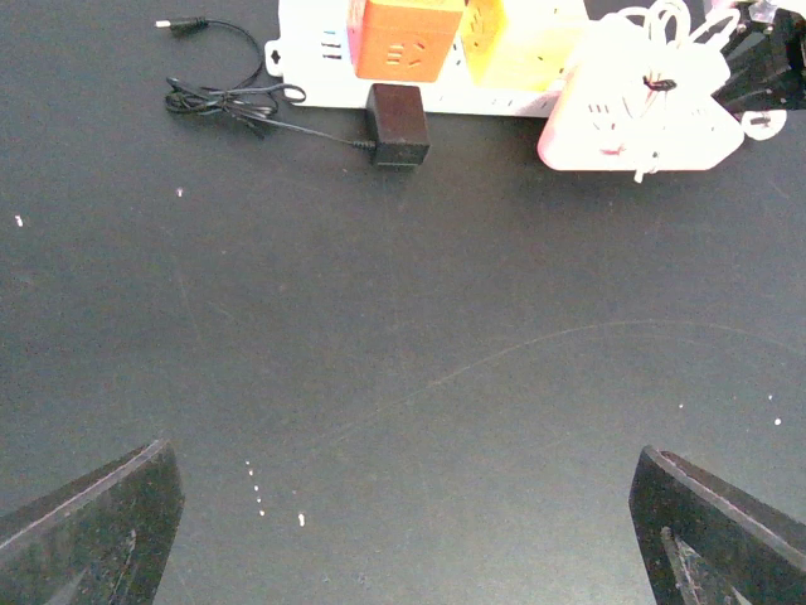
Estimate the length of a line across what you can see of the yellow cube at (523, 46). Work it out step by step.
Physical span ≈ 7.3 cm
Edge pixels: (464, 46), (573, 46)
Span in pixels = 573 - 464 = 109 px
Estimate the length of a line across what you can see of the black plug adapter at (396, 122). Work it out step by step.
Physical span ≈ 5.3 cm
Edge pixels: (392, 85), (402, 165)
Span in pixels = sqrt((402 - 392)^2 + (165 - 85)^2) = 81 px
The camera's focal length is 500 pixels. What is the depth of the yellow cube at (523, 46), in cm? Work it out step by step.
Depth = focal length * physical span / span in pixels = 500 * 7.3 / 109 = 33.5 cm
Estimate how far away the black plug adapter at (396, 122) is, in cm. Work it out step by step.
Depth = focal length * physical span / span in pixels = 500 * 5.3 / 81 = 32.7 cm
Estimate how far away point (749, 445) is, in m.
0.335
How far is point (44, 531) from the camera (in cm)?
6.4
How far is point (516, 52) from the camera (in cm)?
32.3
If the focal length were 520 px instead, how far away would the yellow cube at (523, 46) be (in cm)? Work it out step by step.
Depth = focal length * physical span / span in pixels = 520 * 7.3 / 109 = 34.8 cm
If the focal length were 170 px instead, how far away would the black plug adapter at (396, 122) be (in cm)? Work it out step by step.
Depth = focal length * physical span / span in pixels = 170 * 5.3 / 81 = 11.1 cm
